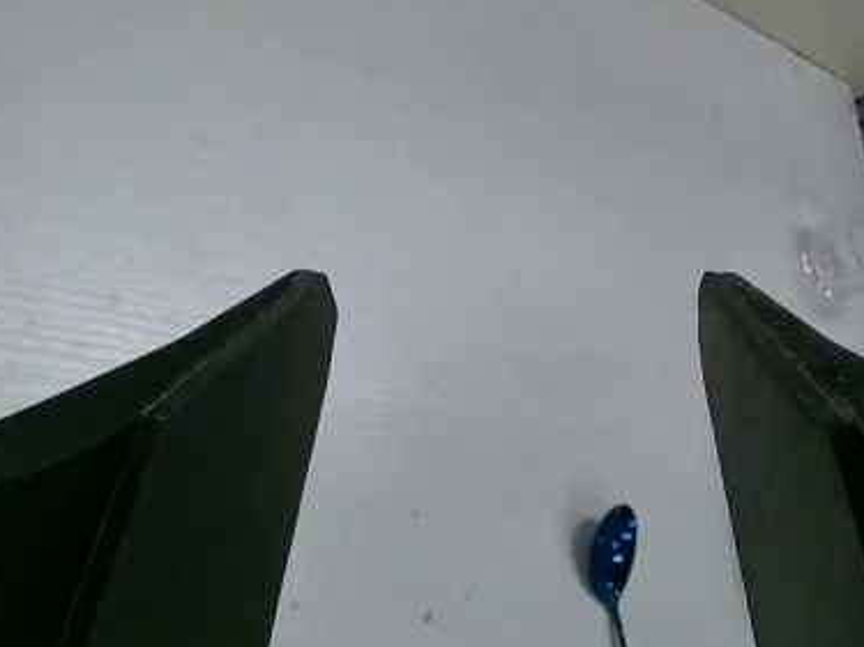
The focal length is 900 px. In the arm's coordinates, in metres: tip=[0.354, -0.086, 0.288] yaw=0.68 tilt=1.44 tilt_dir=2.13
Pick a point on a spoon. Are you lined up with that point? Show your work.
Spoon: at (614, 551)
Where the gripper would land if lowered straight down: (27, 505)
Error right in the image ≈ 0.294 m
Error up in the image ≈ 0.006 m (measured in the arm's xy plane; from this camera angle, the point appears below the landing spot)
Image right, in the arm's axes = (cos(yaw), sin(yaw)) = (cos(0.68), sin(0.68)) = (0.778, 0.629)
Image up, in the arm's axes = (-sin(yaw), cos(yaw)) = (-0.629, 0.778)
Move = error right * image right + error up * image up = 0.294 * (0.778, 0.629) + 0.006 * (-0.629, 0.778) = (0.225, 0.190) m
Goal = tip + move = (0.354, -0.086) + (0.225, 0.190) = (0.579, 0.104) m
Length of the move = sqrt(0.225^2 + 0.190^2) = 0.294 m
Lined up (within 0.02 m)? 0.294 >= 0.02, so no
